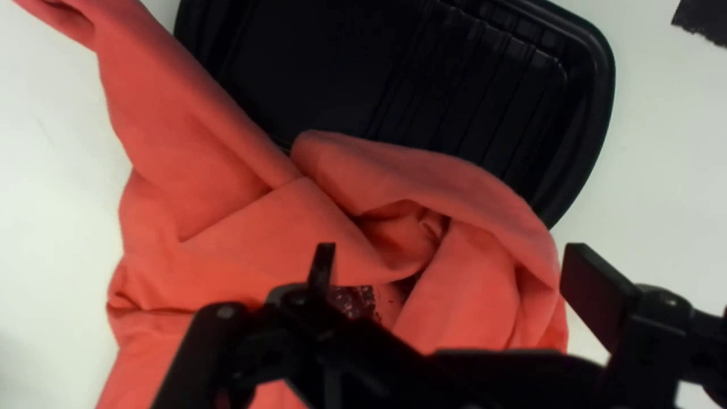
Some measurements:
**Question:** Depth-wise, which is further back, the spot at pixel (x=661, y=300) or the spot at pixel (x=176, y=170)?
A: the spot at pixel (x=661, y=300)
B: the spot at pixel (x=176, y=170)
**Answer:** B

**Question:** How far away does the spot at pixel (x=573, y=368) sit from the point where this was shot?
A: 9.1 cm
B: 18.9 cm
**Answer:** A

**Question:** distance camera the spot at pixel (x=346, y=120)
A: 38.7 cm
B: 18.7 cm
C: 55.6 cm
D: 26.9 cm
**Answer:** D

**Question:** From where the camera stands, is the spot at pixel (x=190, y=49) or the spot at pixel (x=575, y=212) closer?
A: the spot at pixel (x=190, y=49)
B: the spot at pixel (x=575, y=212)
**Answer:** A

